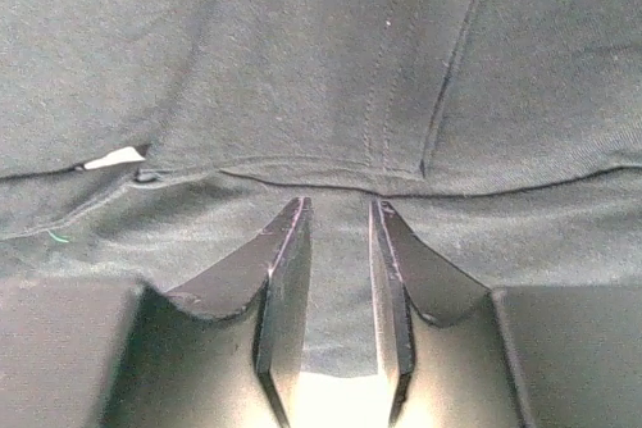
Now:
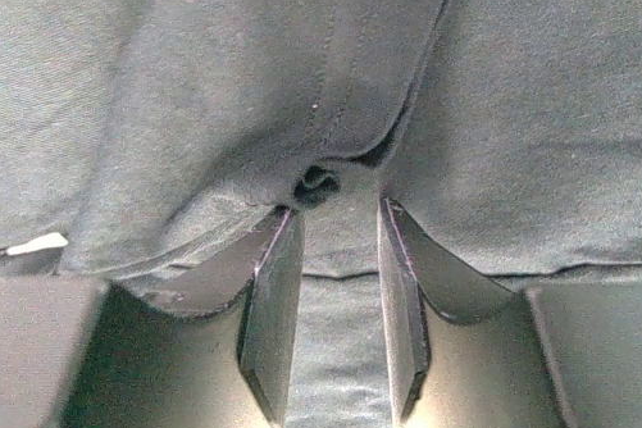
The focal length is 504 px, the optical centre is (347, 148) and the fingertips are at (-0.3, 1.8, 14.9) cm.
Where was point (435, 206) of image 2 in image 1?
[481, 127]
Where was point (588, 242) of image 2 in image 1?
[625, 144]
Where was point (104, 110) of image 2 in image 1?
[196, 21]
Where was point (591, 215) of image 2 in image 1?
[630, 114]
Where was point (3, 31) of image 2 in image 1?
out of view
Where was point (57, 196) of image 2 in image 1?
[142, 106]
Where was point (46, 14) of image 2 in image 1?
out of view
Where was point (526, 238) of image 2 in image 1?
[565, 142]
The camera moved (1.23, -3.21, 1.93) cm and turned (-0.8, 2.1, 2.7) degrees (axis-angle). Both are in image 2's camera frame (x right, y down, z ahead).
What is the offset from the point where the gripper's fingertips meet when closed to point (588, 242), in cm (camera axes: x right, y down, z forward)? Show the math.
Same point in image 1: (625, 144)
Lens distortion: small
Corrected for the turn = (625, 144) rotated by (0.8, -2.1, -2.7) degrees = (601, 125)
Parallax in y = 125 - 242 = -117 px
Pixels from centre = 125 - 148 = -23 px
Depth = (focal length * move down - pixels from centre * move ahead) / parallax = (504 * (-3.21) - (-23) * 1.93) / (-117) = (-1617.84 - (-44.39)) / (-117) = -1573.45 / (-117) = 13.4 cm
Right of the camera = (x - centre x) * depth / focal length = (588 - 347) * 13.4 / 504 = 6.4 cm
Down from the camera = (y - centre y) * depth / focal length = (242 - 148) * 13.4 / 504 = 2.5 cm
From the fingertips = (right, down, depth) - fingertips = (6.4, 2.5, 13.4) - (-0.3, 1.8, 14.9) = (6.7, 0.7, -1.5) cm
If I closed now, would that point be between the fingertips? no
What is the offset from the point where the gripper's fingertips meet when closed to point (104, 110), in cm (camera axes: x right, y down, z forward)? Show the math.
Same point in image 1: (196, 21)
Lens distortion: small
Corrected for the turn = (196, 21) rotated by (0.8, -2.1, -2.7) degrees = (169, 20)
Parallax in y = 20 - 110 = -90 px
Pixels from centre = 20 - 148 = -128 px
Depth = (focal length * move down - pixels from centre * move ahead) / parallax = (504 * (-3.21) - (-128) * 1.93) / (-90) = (-1617.84 - (-247.04)) / (-90) = -1370.8 / (-90) = 15.2 cm
Right of the camera = (x - centre x) * depth / focal length = (104 - 347) * 15.2 / 504 = -7.3 cm
Down from the camera = (y - centre y) * depth / focal length = (110 - 148) * 15.2 / 504 = -1.1 cm
From the fingertips = (right, down, depth) - fingertips = (-7.3, -1.1, 15.2) - (-0.3, 1.8, 14.9) = (-7.0, -2.9, 0.3) cm
If I closed now, would that point be between the fingertips? no
